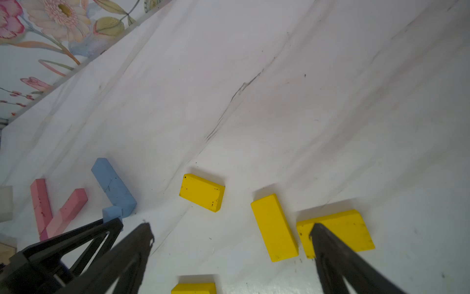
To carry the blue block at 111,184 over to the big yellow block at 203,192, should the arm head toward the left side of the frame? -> no
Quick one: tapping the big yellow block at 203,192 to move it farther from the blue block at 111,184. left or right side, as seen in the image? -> left
